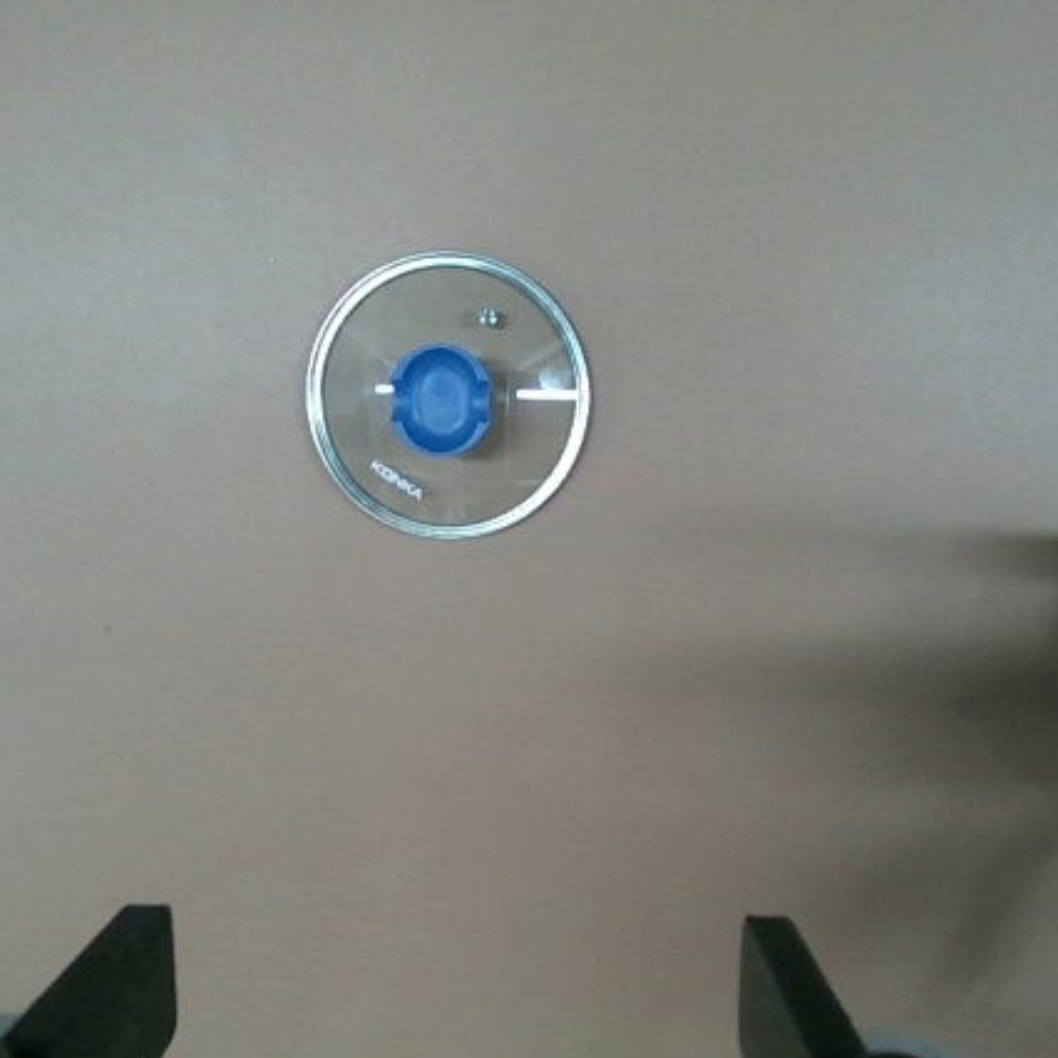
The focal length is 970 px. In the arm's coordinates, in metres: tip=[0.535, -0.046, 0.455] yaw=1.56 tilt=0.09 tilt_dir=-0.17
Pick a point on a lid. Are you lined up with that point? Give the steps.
Lid: pixel (450, 401)
Where the gripper would land: (513, 578)
Offset right in the picture: about -0.031 m
Offset up in the picture: about 0.110 m
Picture right, in the arm's axes = (cos(yaw), sin(yaw)) = (cos(1.56), sin(1.56)) = (0.011, 1.000)
Picture up, in the arm's axes = (-sin(yaw), cos(yaw)) = (-1.000, 0.011)
Move = offset right * picture right + offset up * picture up = -0.031 * (0.011, 1.000) + 0.110 * (-1.000, 0.011) = (-0.110, -0.030) m
New position = tip + move = (0.535, -0.046) + (-0.110, -0.030) = (0.425, -0.076) m
Length of the move = sqrt((-0.110)^2 + (-0.030)^2) = 0.114 m
Lined up (within 0.02 m)? 0.114 >= 0.02, so no
